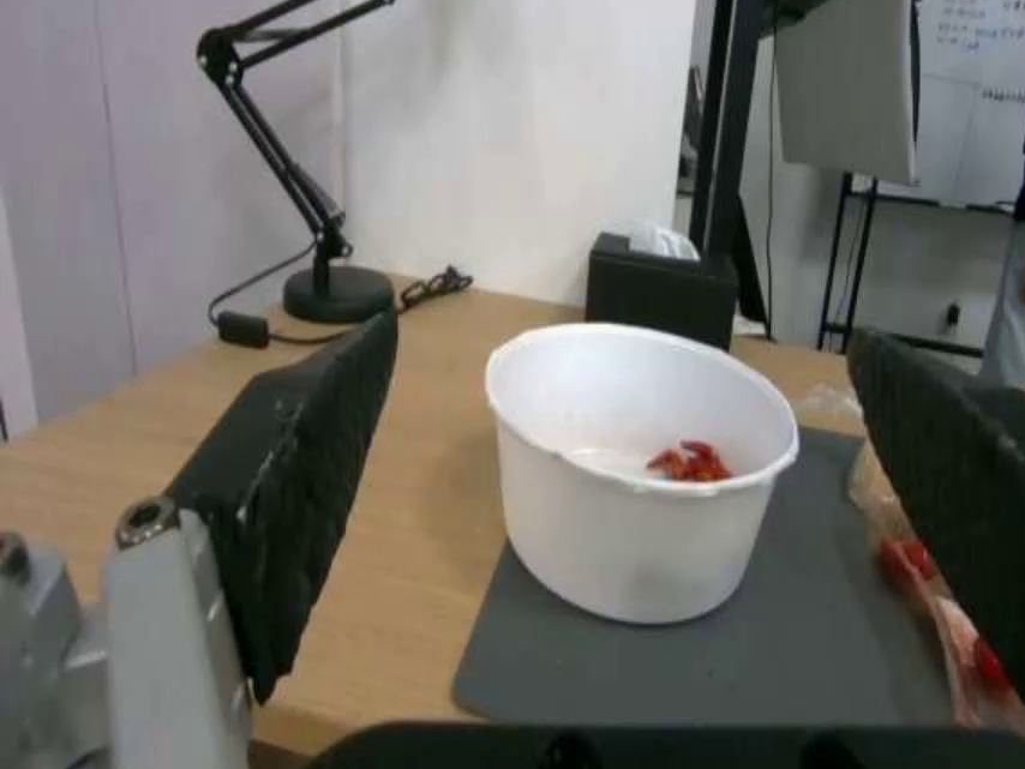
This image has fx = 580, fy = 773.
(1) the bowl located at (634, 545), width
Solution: about 19.0cm
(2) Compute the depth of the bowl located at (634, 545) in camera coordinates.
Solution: about 36.5cm
